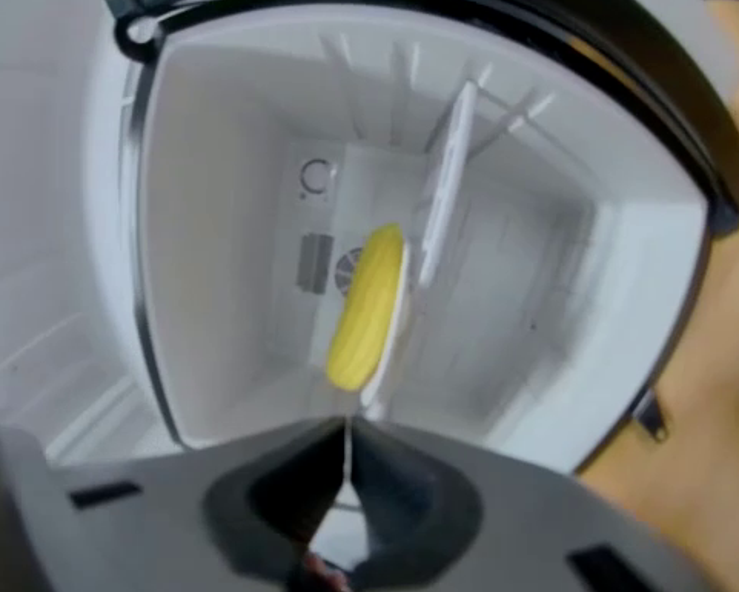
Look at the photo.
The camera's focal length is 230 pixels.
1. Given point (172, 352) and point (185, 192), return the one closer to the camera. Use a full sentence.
Comparing how far point (172, 352) and point (185, 192) are from the camera, the nearer is point (185, 192).
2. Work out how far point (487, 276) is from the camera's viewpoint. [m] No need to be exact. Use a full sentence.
The z-distance from the camera to point (487, 276) is 0.30 meters.
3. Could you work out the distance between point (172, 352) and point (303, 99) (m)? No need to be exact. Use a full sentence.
The Euclidean distance from point (172, 352) to point (303, 99) measures 0.24 meters.
